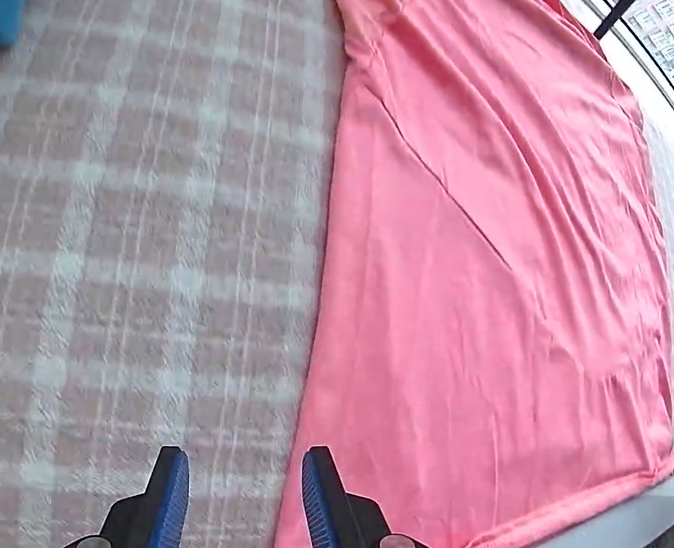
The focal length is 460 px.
Compute the depth of the spot at pixel (326, 181) in camera coordinates.
(A) 12cm (B) 22cm (C) 40cm
B
Range to the spot at pixel (261, 66)?
(A) 10cm (B) 21cm (C) 91cm (D) 44cm
B
What's the z-distance of the spot at pixel (54, 514) from the camera?
(A) 8cm (B) 13cm (C) 5cm (D) 21cm
B
